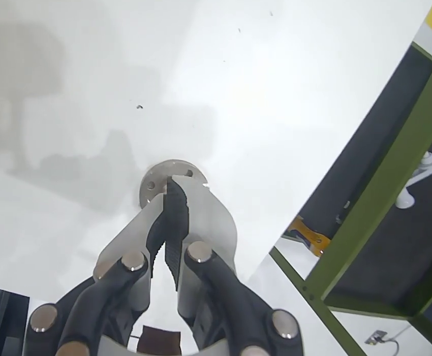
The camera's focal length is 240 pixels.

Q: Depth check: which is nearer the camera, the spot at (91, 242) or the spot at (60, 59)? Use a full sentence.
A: Comparing the spot at (91, 242) and the spot at (60, 59), the smaller distance from the camera belongs to the spot at (60, 59).
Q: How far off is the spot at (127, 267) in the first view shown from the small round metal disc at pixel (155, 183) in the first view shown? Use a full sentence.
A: The small round metal disc at pixel (155, 183) in the first view shown and the spot at (127, 267) in the first view shown sit about 11.3 centimeters from each other.
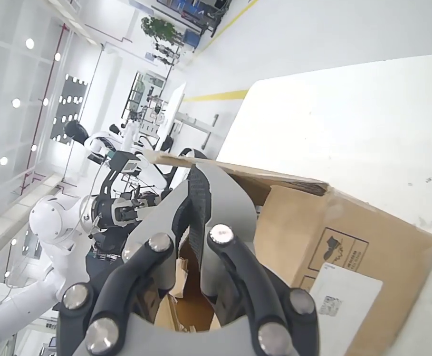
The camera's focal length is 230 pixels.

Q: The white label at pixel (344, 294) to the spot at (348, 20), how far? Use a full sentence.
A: Going straight from the white label at pixel (344, 294) to the spot at (348, 20) covers 168.0 centimeters.
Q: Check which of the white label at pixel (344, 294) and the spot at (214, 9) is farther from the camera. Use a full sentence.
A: Of the pair the white label at pixel (344, 294) and the spot at (214, 9), the one farther out is the spot at (214, 9).
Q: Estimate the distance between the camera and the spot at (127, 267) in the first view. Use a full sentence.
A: The spot at (127, 267) in the first view has a depth from the camera of 7.8 centimeters.
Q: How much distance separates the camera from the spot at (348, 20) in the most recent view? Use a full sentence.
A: The image puts the spot at (348, 20) in the most recent view at a depth of 134.9 centimeters.
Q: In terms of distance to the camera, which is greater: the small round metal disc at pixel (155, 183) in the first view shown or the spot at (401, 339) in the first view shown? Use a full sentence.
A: Between the small round metal disc at pixel (155, 183) in the first view shown and the spot at (401, 339) in the first view shown, the object deeper in the scene is the spot at (401, 339) in the first view shown.
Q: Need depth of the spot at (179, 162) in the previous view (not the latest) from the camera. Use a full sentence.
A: Along the camera's viewing axis, the spot at (179, 162) in the previous view (not the latest) is 18.7 centimeters out.
